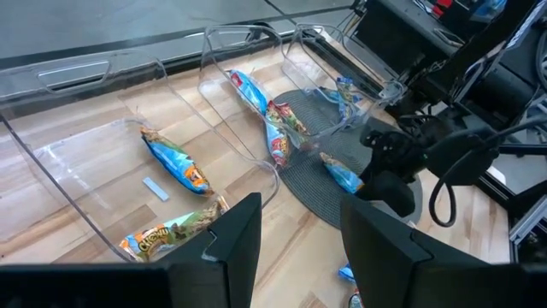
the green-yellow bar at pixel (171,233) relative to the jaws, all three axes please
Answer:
Left: 5.1 inches, down: 5.2 inches and forward: 6.6 inches
